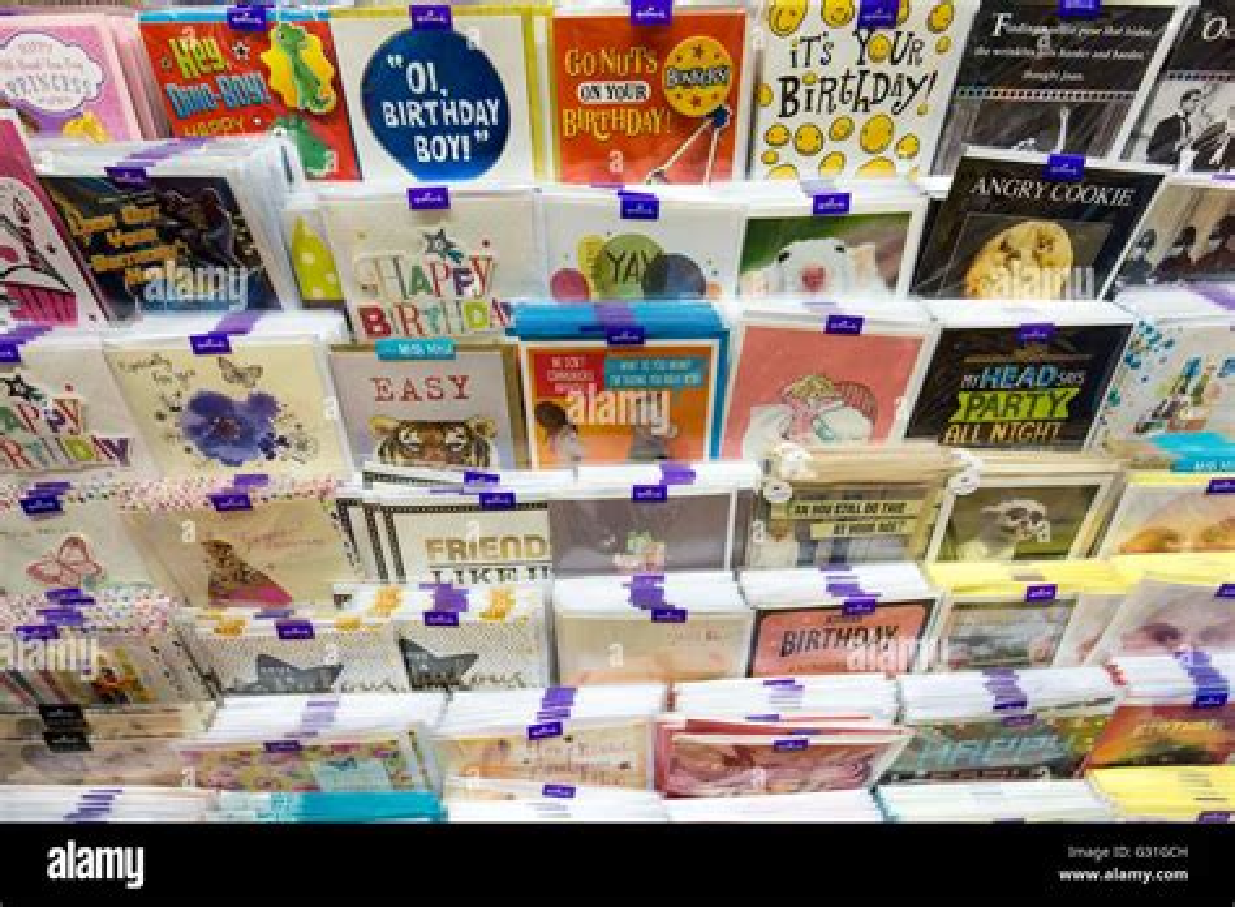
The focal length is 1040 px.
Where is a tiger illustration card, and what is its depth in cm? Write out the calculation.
Position in the image: (433, 407)
Opposite edges: (340, 397), (519, 415)
Apparent span = √((519 - 340)² + (415 - 397)²) = 180 px
Actual span ≈ 14.5 cm
Depth = focal length × actual span / apparent span = 1040 × 14.5 / 180 = 83.8 cm
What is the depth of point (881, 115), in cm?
75.6
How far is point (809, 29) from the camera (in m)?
0.717
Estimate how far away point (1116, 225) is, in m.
0.783
